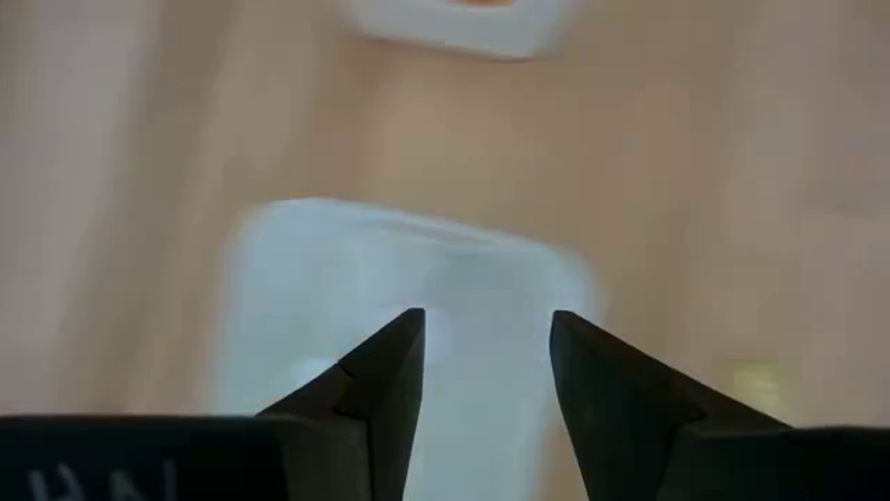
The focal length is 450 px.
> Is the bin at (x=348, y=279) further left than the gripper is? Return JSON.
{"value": true}
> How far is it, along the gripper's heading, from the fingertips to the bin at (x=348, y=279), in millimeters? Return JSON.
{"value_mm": 132}
